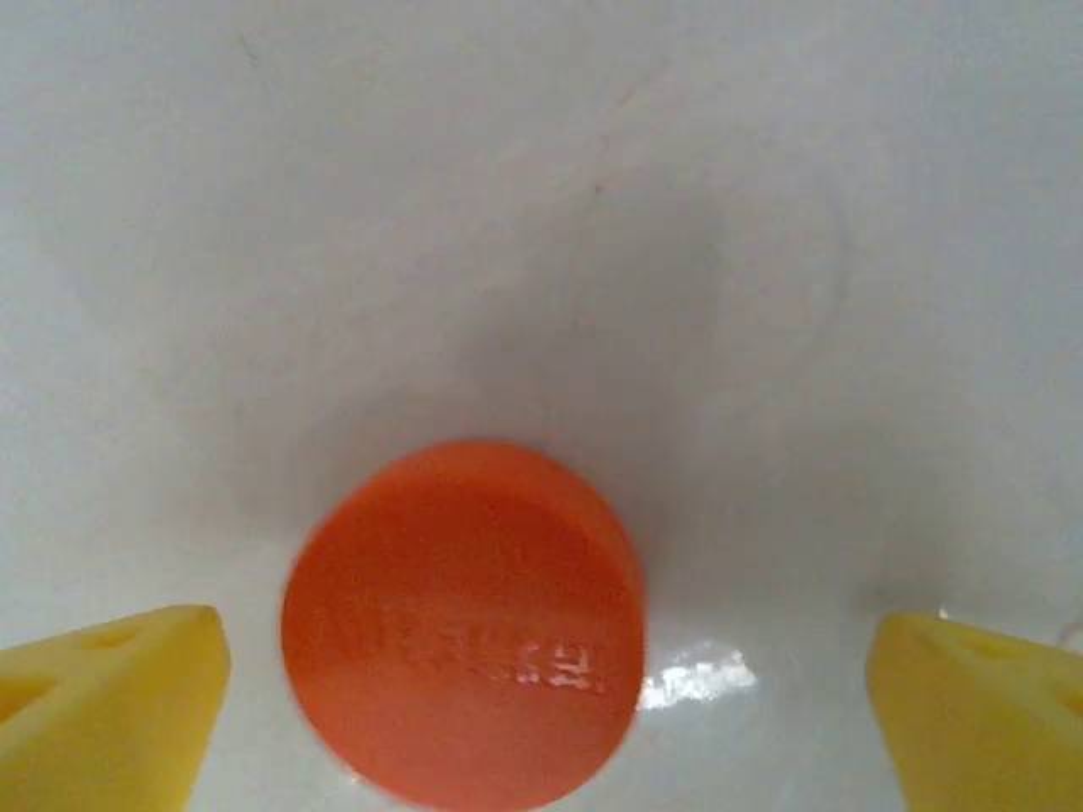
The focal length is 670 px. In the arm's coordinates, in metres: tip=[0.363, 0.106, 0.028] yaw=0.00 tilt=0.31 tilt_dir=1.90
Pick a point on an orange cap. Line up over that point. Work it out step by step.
Orange cap: at (462, 621)
Where the gripper would land: (547, 643)
Gap right in the image ≈ -0.011 m
Gap up in the image ≈ 0.006 m
Image right, in the arm's axes = (cos(yaw), sin(yaw)) = (cos(0.00), sin(0.00)) = (1.000, 0.000)
Image up, in the arm's axes = (-sin(yaw), cos(yaw)) = (0.000, 1.000)
Move = gap right × image right + gap up × image up = -0.011 × (1.000, 0.000) + 0.006 × (0.000, 1.000) = (-0.011, 0.006) m
Goal = tip + move = (0.363, 0.106) + (-0.011, 0.006) = (0.352, 0.112) m
Distance to move = √((-0.011)² + 0.006²) = 0.013 m
Lined up before the move (within 0.02 m)? 0.013 < 0.02, so yes
